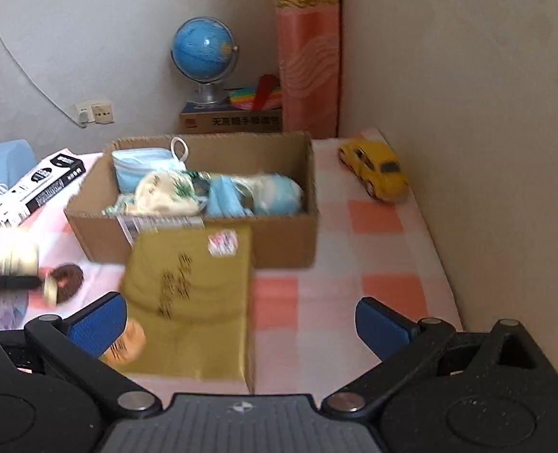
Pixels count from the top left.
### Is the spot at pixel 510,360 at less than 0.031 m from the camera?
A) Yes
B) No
B)

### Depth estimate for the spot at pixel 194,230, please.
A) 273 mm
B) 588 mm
A)

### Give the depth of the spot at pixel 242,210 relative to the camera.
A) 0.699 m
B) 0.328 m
B)

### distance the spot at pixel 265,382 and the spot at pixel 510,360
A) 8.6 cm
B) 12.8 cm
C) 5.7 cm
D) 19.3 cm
D)

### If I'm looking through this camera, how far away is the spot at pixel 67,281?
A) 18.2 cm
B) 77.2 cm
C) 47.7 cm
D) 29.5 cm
D)

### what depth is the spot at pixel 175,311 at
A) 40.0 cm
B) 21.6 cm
B)

